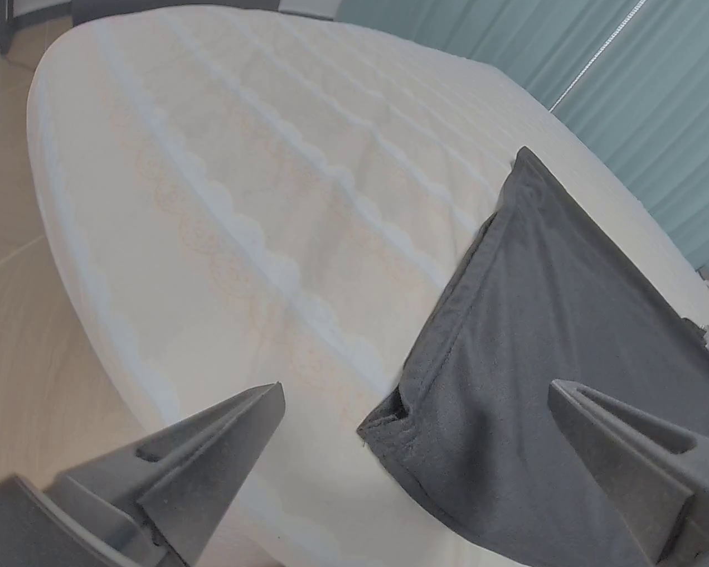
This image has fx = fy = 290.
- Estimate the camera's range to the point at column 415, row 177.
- 22.5cm
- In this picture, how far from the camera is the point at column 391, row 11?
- 138.3cm
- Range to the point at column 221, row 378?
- 11.6cm
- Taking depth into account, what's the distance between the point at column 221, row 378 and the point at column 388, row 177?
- 17.4cm
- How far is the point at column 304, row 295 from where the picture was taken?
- 14.3cm
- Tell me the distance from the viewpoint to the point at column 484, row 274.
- 18.6cm
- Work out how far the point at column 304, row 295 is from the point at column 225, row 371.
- 4.9cm
